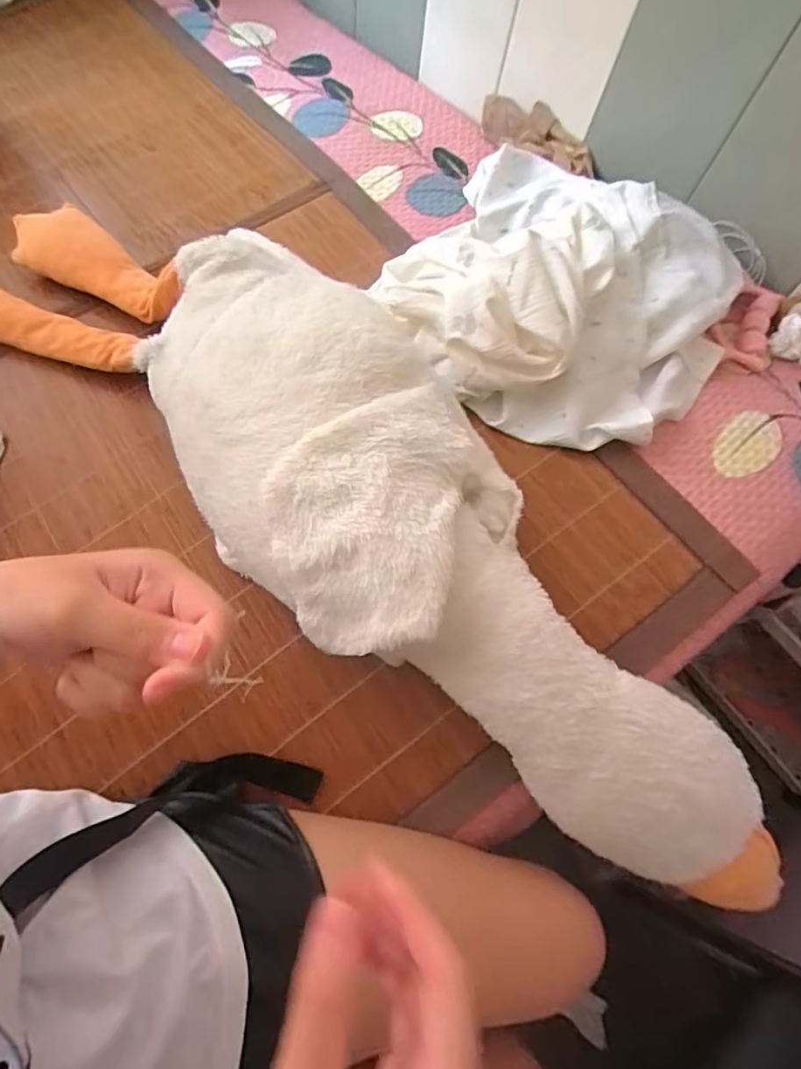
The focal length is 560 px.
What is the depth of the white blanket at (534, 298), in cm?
63.8
